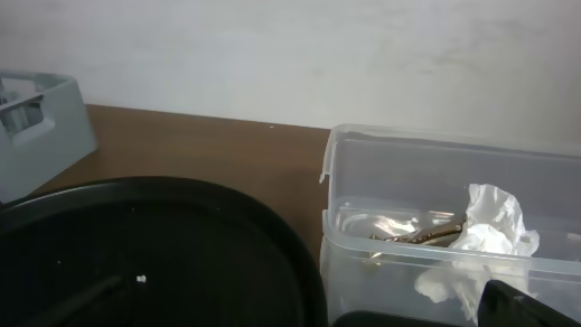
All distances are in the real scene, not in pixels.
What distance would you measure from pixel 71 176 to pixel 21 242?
5.15 inches

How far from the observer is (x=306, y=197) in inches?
17.63

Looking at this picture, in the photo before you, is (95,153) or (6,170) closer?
(6,170)

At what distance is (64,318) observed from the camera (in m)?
0.07

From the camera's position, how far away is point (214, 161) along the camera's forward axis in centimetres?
52.2

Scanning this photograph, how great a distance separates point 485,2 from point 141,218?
0.53 m

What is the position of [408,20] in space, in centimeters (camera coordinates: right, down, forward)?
(17.4, -21.1, 52.9)

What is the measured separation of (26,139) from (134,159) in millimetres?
127

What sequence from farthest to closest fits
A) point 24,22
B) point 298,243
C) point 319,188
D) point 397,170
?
point 24,22
point 319,188
point 397,170
point 298,243

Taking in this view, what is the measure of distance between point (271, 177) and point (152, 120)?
0.28m

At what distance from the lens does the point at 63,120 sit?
0.48 metres

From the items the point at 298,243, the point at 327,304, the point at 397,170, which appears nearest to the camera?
the point at 327,304

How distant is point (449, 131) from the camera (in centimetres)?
59.8

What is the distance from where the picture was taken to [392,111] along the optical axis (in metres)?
0.60

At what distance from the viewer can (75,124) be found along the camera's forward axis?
50.6 cm

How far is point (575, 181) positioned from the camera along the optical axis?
0.37 meters

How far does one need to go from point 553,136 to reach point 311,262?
1.624 ft

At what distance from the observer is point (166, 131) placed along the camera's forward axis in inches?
23.84

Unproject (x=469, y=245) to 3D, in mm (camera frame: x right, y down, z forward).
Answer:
(140, 64, 277)

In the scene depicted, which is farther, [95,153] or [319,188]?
[95,153]

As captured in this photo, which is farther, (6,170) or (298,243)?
(6,170)

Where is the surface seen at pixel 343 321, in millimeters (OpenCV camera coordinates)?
(38, 114, 260)

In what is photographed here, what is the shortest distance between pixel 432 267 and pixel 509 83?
0.44 m
